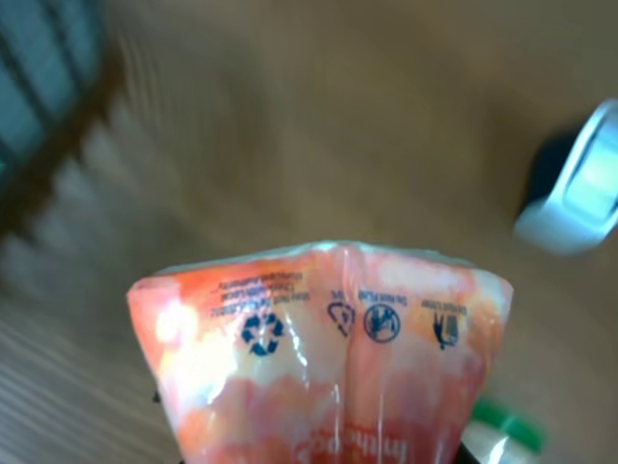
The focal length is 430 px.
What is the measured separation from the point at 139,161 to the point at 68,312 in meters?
0.135

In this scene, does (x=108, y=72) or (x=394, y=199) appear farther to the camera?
(x=394, y=199)

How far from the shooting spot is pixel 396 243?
43.4 cm

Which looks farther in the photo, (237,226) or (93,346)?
(237,226)

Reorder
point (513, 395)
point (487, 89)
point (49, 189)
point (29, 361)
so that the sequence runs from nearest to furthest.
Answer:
point (29, 361), point (49, 189), point (513, 395), point (487, 89)

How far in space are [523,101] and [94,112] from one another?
488 mm

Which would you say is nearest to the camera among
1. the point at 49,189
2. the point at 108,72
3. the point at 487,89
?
the point at 49,189

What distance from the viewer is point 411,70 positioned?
0.484 metres

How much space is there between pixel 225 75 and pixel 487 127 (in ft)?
1.016

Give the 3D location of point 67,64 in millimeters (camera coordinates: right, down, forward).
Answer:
(-197, -137, 357)

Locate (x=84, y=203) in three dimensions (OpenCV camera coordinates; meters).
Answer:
(-0.183, -0.023, 0.356)

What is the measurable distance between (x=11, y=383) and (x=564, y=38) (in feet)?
2.379

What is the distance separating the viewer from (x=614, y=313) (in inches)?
19.97

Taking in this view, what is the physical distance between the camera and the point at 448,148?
0.478 meters

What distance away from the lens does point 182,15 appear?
0.413m

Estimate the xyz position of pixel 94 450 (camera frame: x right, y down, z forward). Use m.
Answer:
(-0.160, 0.164, 0.325)

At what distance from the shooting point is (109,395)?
0.334 m

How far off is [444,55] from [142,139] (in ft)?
1.176

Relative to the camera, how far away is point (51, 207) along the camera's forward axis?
13.71 inches

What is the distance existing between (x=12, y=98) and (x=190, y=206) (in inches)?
5.96

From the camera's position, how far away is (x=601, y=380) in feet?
1.577

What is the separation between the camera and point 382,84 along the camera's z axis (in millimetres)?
468

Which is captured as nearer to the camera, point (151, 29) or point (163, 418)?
point (163, 418)
